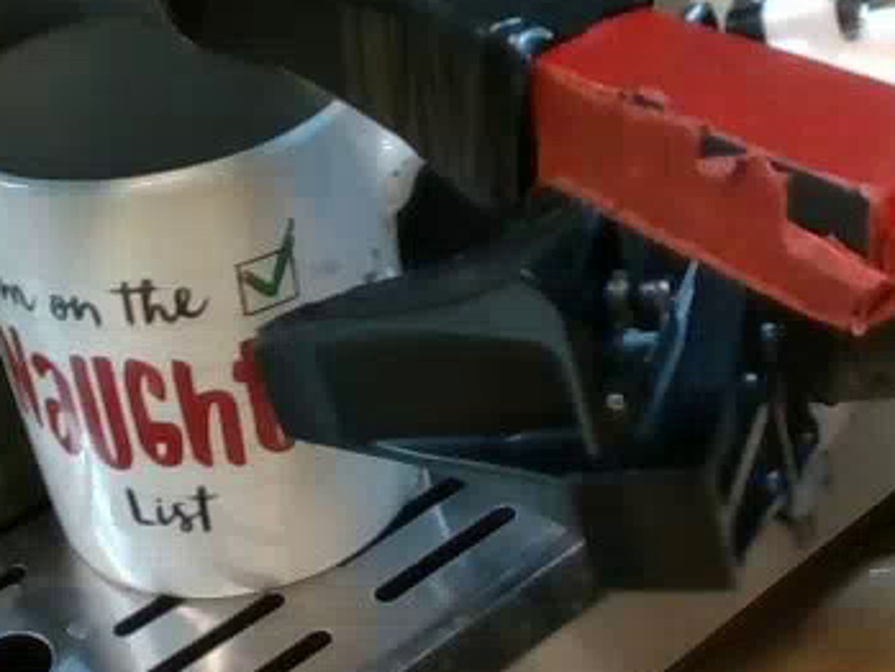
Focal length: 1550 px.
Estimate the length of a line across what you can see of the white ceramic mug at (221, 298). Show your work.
Real size ≈ 11.7 cm
Endpoints: (130, 18), (312, 574)
Size in pixels = √((312 - 130)² + (574 - 18)²) = 585 px
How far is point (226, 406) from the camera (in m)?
0.28
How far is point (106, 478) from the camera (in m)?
0.29
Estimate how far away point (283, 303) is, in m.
0.28
